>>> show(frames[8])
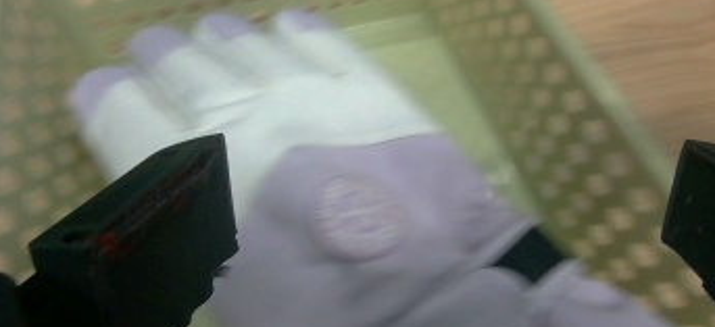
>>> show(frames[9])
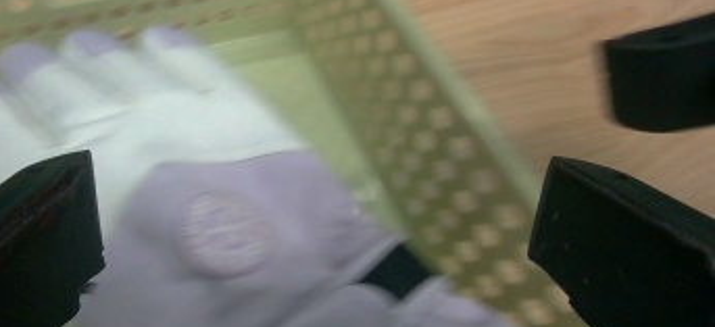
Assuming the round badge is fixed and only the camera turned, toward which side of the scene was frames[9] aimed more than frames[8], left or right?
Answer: right
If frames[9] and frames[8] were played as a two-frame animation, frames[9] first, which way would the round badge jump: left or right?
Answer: right
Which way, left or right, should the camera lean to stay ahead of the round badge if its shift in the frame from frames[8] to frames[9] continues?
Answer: left
